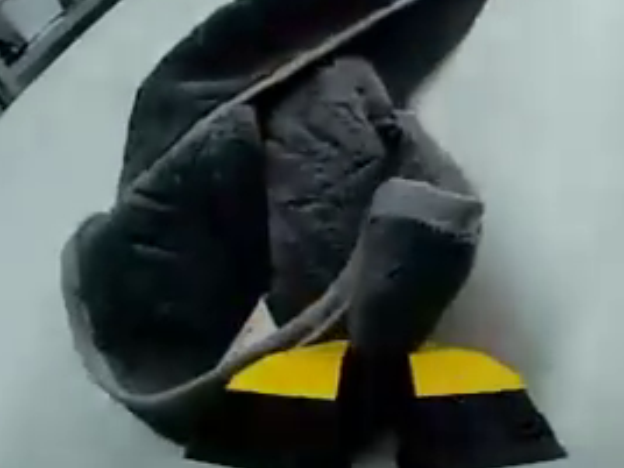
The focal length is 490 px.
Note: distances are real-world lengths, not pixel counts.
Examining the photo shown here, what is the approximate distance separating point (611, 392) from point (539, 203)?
76mm

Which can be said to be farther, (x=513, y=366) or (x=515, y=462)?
(x=513, y=366)

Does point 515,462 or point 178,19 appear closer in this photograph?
point 515,462

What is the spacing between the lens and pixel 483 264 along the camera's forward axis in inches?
6.45

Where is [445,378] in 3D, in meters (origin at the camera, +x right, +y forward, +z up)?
(0.026, 0.097, -0.031)

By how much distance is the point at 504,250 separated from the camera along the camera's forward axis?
163 millimetres

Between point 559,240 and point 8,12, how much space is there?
229.7cm

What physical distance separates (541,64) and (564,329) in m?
0.135

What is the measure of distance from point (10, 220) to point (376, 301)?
0.449 metres

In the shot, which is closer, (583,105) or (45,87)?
(583,105)

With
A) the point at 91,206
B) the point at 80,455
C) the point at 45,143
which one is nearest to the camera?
the point at 80,455

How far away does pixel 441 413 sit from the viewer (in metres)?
0.086

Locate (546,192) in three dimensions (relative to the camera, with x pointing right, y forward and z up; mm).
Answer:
(85, 166, 13)

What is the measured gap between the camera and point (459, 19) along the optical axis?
0.254 meters

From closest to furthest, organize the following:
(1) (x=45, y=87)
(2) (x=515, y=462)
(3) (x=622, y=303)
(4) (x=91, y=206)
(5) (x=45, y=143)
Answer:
(2) (x=515, y=462)
(3) (x=622, y=303)
(4) (x=91, y=206)
(5) (x=45, y=143)
(1) (x=45, y=87)

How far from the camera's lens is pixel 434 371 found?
0.331 feet

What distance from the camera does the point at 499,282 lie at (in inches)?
6.15

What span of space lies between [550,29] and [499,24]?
1.28 inches

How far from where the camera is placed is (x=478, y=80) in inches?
8.67

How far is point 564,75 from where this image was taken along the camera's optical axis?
192 mm

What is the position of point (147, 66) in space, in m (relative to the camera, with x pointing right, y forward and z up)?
(-0.183, 0.491, 0.170)

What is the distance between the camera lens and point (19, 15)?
68.85 inches

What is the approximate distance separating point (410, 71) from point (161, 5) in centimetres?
57.0
